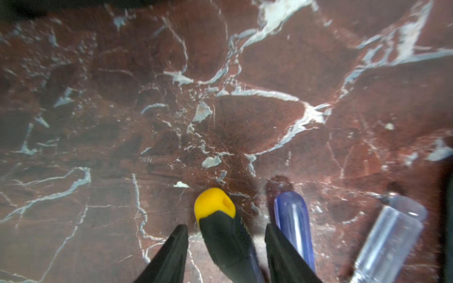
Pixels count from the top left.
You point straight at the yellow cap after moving 0.01 metres left and 0.02 metres up.
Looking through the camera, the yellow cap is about 0.09 metres away.
